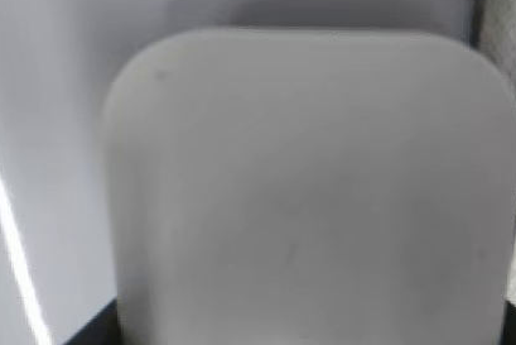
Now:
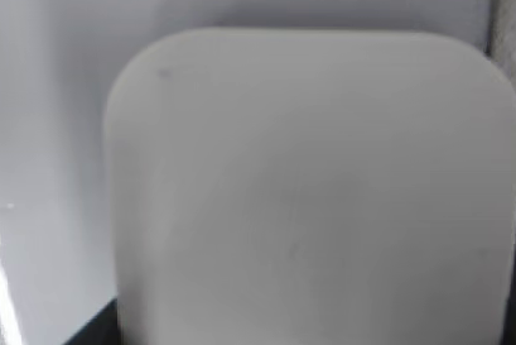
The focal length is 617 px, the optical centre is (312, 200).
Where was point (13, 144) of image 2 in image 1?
out of view
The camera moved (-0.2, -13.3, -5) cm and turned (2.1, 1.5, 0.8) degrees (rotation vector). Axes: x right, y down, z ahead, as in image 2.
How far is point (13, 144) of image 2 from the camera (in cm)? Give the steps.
Same point in image 1: out of view, so can't triangulate
Depth by eye: about 11.9 cm
